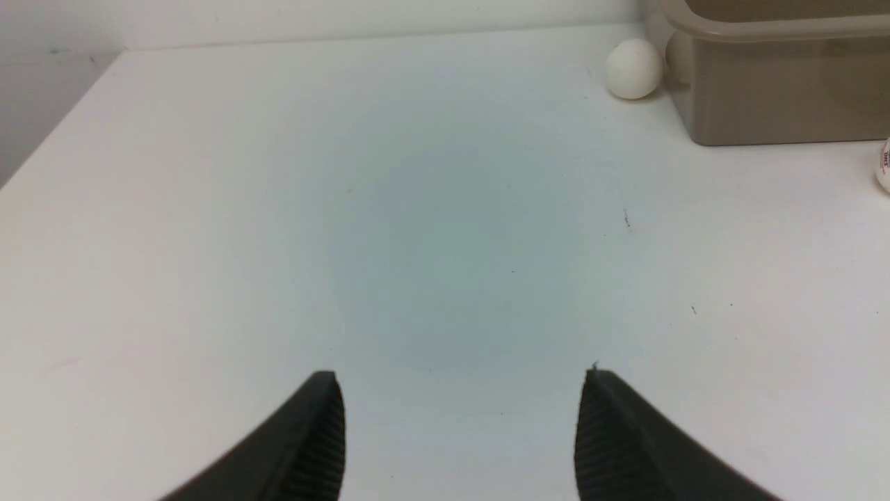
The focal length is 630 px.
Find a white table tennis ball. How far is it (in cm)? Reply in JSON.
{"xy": [635, 58], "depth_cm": 42.8}
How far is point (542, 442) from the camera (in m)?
0.26
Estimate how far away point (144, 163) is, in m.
0.43
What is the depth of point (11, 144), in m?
0.64
